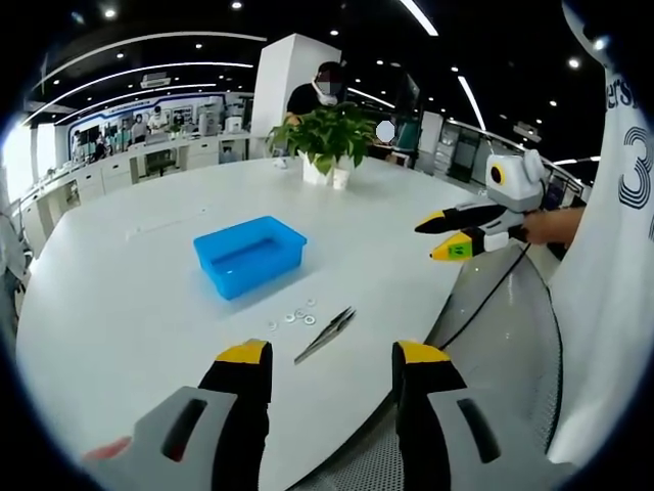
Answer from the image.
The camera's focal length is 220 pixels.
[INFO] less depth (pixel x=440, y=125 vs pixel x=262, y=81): Pixel x=262, y=81
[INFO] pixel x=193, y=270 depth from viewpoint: 0.32m
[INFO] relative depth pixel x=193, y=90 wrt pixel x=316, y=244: 2.99m
